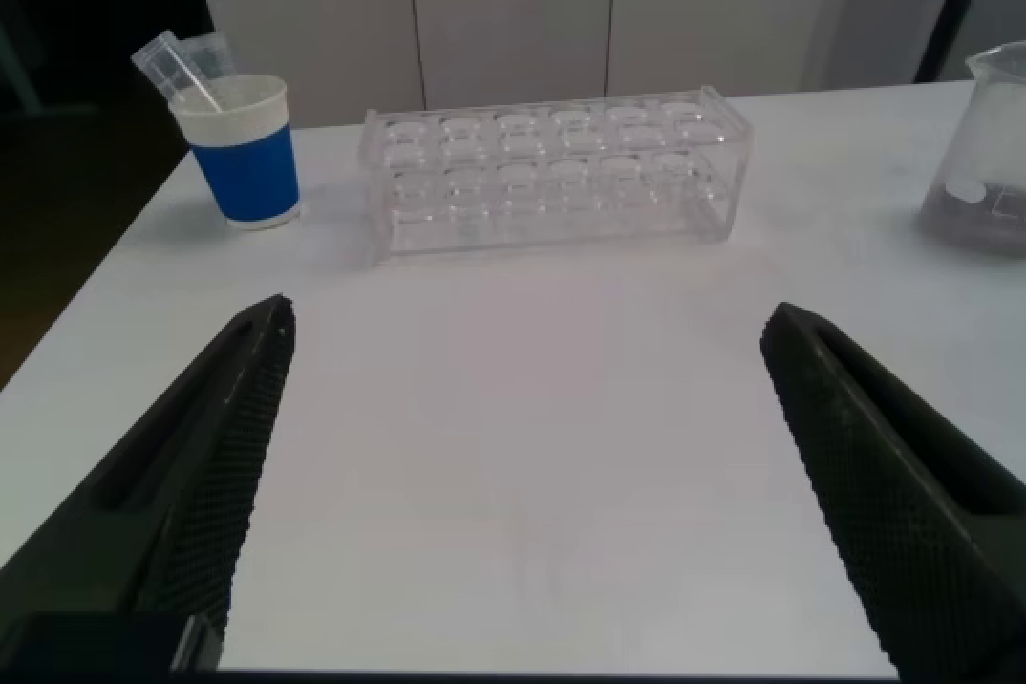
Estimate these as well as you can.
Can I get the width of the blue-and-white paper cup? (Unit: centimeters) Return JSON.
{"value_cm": 6.6}
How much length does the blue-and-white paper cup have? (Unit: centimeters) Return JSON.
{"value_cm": 10.8}
